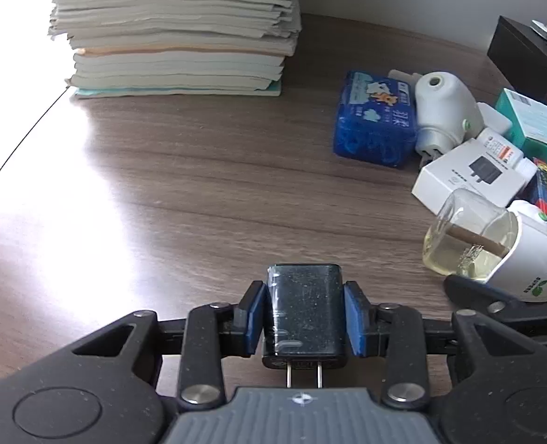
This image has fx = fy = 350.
Guess how far the surface at (505,264) is from the lens. A rough figure will do.
=> Roughly 6 inches
Is the surface at (309,213) less than 20 inches out from the lens? Return a boolean.
=> True
The surface at (273,137) is how far from the camera? A rough figure will do.
=> Roughly 10 inches
what is distance of the surface at (191,49) to the camera
A rough figure will do.
=> Roughly 10 inches
